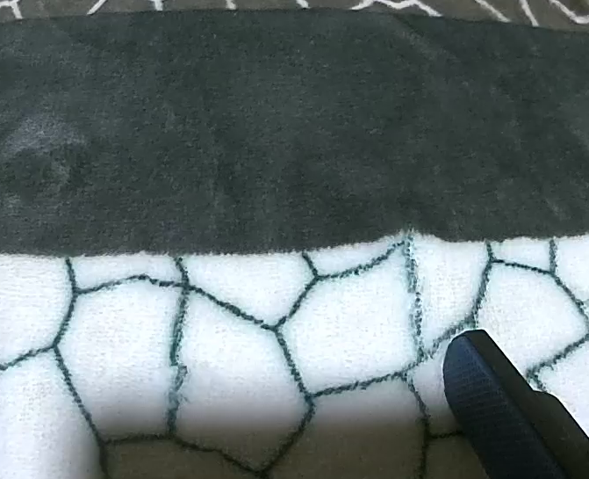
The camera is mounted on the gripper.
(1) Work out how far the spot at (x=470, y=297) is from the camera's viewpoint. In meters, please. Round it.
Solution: About 0.13 m from the camera.
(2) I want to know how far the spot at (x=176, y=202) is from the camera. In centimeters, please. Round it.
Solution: About 13 cm.
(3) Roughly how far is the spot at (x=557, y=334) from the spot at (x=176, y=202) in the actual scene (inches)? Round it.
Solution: 4 in or so.
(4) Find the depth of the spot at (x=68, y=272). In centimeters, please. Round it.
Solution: About 12 cm from the camera.
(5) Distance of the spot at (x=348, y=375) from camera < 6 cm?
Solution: No.
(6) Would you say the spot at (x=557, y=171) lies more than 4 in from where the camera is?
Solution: Yes.
